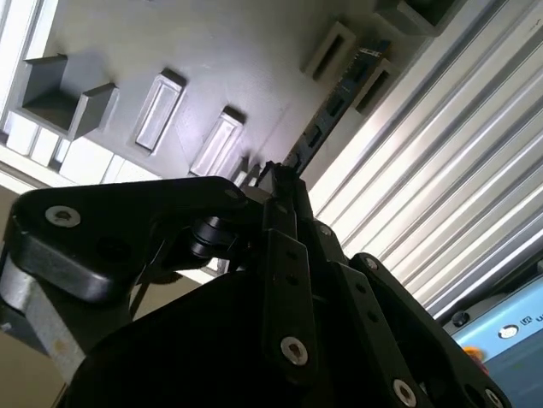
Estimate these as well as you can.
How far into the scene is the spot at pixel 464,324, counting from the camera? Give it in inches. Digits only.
12.3
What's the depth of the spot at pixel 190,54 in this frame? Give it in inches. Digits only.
8.6
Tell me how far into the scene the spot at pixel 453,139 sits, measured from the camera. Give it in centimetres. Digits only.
25.9
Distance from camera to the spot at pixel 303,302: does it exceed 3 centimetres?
Yes.
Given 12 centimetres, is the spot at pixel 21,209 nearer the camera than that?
Yes.
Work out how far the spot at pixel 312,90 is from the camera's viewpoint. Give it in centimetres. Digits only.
23.2
